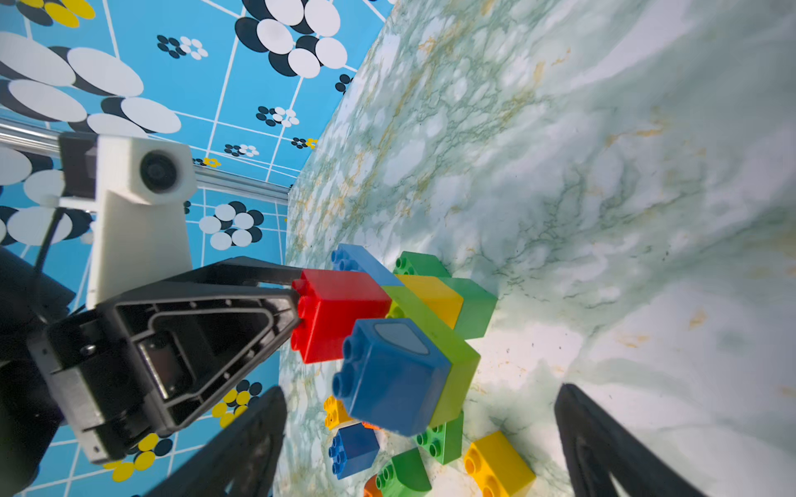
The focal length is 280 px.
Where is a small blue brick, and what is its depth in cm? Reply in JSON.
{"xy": [388, 384], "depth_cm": 10.5}
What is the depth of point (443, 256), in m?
0.257
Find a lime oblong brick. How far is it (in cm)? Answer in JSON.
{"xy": [462, 356], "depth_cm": 11.7}
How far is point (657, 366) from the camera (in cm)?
13.4
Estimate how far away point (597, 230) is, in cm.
16.2
